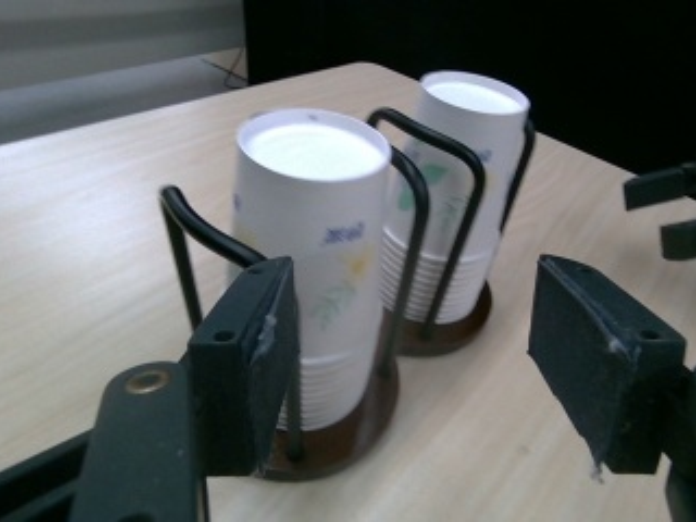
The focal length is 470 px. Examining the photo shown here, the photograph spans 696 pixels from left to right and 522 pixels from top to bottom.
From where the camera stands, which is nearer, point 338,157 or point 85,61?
point 338,157

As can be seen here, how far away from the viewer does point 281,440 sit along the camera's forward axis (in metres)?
0.218

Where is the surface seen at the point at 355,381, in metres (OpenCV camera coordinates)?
(0.004, 0.056, 0.219)

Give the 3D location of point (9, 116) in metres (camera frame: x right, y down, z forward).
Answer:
(-1.114, -0.478, 1.601)

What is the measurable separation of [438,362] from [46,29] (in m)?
1.577

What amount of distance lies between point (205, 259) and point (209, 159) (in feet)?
0.440

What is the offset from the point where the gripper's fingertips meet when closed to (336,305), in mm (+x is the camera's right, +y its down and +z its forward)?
(-19, 9, 66)

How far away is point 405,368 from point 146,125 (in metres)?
0.348

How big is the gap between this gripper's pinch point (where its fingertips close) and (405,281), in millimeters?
100

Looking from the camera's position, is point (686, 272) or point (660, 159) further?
point (660, 159)

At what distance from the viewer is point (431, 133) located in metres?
0.206

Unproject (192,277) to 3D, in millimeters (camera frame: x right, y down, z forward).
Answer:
(-64, 7, 197)

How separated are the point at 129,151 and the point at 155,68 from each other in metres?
1.898

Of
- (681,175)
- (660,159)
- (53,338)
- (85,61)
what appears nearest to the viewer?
(53,338)

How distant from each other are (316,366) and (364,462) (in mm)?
65

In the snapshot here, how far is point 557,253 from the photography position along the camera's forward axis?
1.236ft

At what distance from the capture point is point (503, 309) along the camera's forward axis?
1.045ft

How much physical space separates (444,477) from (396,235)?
0.407 feet

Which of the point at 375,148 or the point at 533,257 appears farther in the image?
the point at 533,257

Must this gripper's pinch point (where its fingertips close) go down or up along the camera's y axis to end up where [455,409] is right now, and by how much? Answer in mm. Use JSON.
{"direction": "down", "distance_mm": 74}

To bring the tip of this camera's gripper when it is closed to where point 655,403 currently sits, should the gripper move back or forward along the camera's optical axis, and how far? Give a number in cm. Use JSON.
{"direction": "back", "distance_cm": 4.5}

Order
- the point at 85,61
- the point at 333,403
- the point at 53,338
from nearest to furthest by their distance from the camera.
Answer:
the point at 333,403 < the point at 53,338 < the point at 85,61

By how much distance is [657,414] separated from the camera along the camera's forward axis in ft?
0.225

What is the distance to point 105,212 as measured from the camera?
1.151ft

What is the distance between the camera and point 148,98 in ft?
6.000

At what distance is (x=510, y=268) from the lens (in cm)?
35.4

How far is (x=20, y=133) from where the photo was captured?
1529mm
